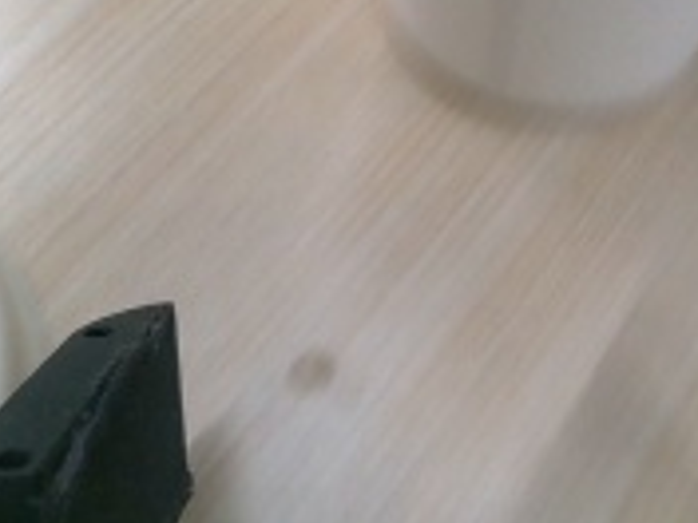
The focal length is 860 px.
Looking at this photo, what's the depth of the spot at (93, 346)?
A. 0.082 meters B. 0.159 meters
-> A. 0.082 meters
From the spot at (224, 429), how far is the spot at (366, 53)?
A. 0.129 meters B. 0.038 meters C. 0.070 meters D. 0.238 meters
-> C. 0.070 meters
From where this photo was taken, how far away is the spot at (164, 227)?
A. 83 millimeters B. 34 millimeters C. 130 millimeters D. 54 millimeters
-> C. 130 millimeters
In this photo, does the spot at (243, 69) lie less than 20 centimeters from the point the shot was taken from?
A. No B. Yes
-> B. Yes
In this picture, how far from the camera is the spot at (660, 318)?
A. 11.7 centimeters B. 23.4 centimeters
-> A. 11.7 centimeters
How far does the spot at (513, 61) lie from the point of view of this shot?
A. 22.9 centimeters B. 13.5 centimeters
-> B. 13.5 centimeters
